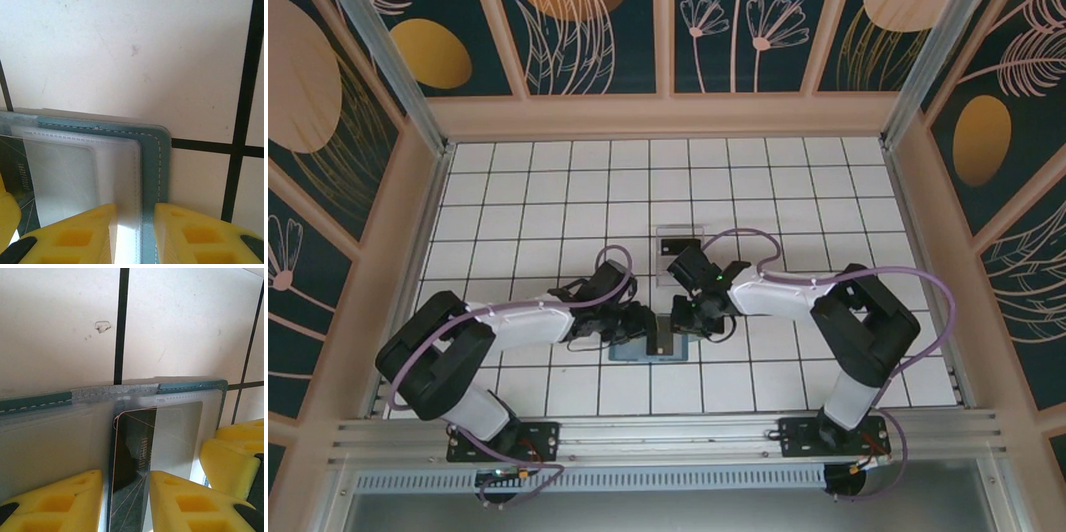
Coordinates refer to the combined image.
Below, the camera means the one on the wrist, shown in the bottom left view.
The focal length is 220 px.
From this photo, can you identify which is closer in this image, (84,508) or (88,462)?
(84,508)

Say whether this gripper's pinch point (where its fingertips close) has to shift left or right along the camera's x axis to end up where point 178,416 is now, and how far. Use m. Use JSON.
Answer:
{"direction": "right", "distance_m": 0.027}

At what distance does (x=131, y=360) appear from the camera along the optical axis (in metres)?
0.091

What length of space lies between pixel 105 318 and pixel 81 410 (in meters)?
0.035

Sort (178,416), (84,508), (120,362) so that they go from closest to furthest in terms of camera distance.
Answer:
(84,508)
(120,362)
(178,416)

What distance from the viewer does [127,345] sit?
88 millimetres

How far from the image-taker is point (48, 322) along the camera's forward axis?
6.8cm

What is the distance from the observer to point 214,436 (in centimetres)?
14.4

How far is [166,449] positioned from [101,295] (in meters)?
0.079

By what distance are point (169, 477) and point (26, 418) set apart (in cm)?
5.6

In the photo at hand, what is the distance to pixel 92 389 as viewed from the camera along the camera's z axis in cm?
8.4

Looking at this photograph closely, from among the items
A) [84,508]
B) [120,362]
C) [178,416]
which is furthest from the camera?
[178,416]

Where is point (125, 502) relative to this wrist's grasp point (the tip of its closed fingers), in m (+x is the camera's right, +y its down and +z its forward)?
(0.000, 0.015, 0.011)

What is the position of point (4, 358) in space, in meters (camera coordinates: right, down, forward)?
(-0.039, -0.012, 0.064)

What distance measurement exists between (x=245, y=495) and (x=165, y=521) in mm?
52

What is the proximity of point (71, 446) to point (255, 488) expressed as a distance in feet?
0.254

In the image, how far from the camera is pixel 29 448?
0.075 m

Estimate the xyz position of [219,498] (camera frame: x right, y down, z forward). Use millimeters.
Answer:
(27, 30, 67)

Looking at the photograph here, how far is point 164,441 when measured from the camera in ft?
0.366

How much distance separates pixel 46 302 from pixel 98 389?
0.035 m

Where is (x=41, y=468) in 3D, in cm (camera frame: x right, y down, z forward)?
(-3.4, 2.6, 7.9)

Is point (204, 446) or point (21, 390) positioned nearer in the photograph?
point (21, 390)

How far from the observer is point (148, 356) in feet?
0.315

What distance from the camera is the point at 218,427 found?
148mm

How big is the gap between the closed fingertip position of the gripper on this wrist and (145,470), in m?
0.016

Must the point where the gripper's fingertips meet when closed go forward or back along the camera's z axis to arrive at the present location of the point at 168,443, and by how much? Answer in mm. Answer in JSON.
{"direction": "forward", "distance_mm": 20}

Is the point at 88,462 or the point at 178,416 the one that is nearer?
the point at 88,462
